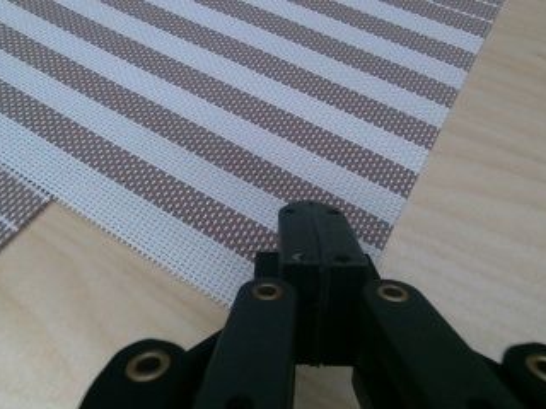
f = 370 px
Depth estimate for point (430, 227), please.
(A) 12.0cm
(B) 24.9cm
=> A
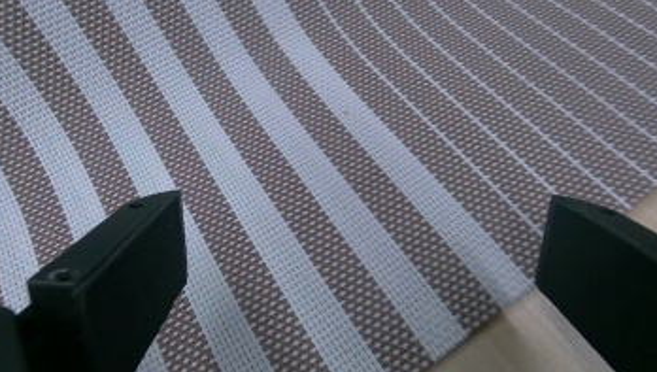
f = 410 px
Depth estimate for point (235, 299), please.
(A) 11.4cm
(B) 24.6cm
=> A
